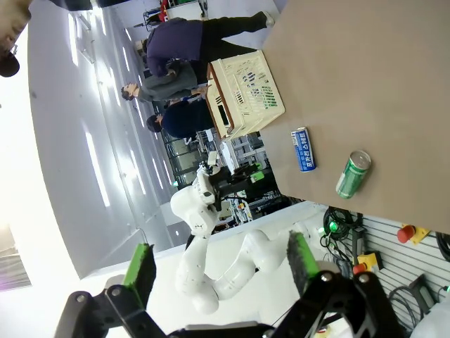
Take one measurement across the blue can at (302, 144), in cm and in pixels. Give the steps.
Real span ≈ 13.5 cm
Endpoints: (298, 129), (309, 170)
Span in pixels = √((309 - 298)² + (170 - 129)²) = 42 px
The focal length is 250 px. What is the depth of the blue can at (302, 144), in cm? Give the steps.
Distance = focal length · real span / span in pixels = 250 · 13.5 / 42 = 80.4 cm
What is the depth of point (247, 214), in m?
3.34
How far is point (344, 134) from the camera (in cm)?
57.6
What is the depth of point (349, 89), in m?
0.49
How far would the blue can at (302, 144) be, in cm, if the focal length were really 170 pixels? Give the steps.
Distance = focal length · real span / span in pixels = 170 · 13.5 / 42 = 54.6 cm
